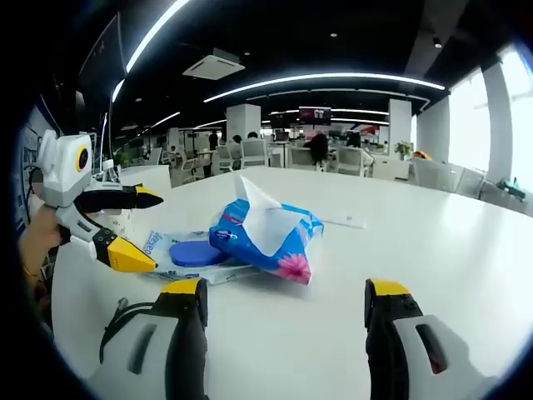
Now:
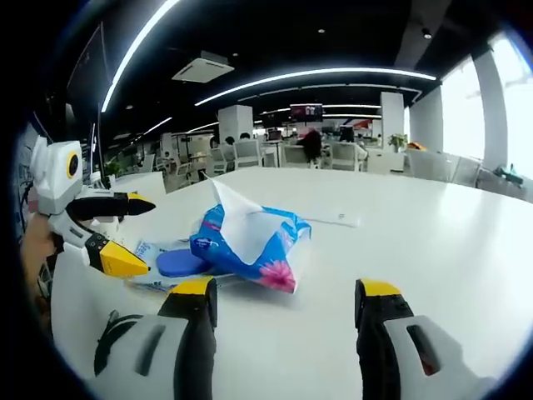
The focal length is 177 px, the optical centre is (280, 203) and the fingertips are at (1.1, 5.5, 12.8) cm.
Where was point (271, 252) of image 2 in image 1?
[290, 246]
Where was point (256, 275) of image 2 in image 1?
[274, 266]
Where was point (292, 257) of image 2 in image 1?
[309, 251]
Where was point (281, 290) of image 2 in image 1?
[296, 281]
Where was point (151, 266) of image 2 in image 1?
[162, 259]
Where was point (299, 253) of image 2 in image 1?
[313, 249]
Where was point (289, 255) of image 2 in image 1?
[307, 249]
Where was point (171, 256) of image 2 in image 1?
[184, 247]
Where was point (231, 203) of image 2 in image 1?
[256, 198]
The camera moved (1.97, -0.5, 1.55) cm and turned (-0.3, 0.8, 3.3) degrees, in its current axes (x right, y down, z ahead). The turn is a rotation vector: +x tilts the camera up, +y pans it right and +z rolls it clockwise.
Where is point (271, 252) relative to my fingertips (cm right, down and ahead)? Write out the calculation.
Match in image 1: (290, 246)
Lens distortion: small
With the camera's turn undone = (290, 246) rotated by (0.3, -0.8, -3.3) degrees = (290, 244)
Parallax in x = 290 - 271 = 19 px
Pixels from centre = 290 - 280 = 10 px
Depth = (focal length · move right - pixels from centre · move ahead) / parallax = (177 · 1.97 - 10 · 1.55) / 19 = (348.69 - 15.5) / 19 = 333.19 / 19 = 17.5 cm
Right of the camera ≈ -0.9 cm
Down from the camera ≈ 5.1 cm
Offset = (right, down, depth) - fingertips = (-0.9, 5.1, 17.5) - (1.1, 5.5, 12.8) = (-2.0, -0.4, 4.7) cm
Would the fingertips close on that exact spot? no
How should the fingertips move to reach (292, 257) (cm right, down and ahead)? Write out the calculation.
Match in image 1: (309, 251)
Lens distortion: small
With the camera's turn undone = (309, 251) rotated by (0.3, -0.8, -3.3) degrees = (309, 248)
Parallax in x = 309 - 292 = 17 px
Pixels from centre = 309 - 280 = 29 px
Depth = (focal length · move right - pixels from centre · move ahead) / parallax = (177 · 1.97 - 29 · 1.55) / 17 = (348.69 - 44.95) / 17 = 303.74 / 17 = 17.9 cm
Right of the camera ≈ 1.2 cm
Down from the camera ≈ 5.7 cm
Offset = (right, down, depth) - fingertips = (1.2, 5.7, 17.9) - (1.1, 5.5, 12.8) = (0.1, 0.2, 5.1) cm
Would the fingertips close on that exact spot? no
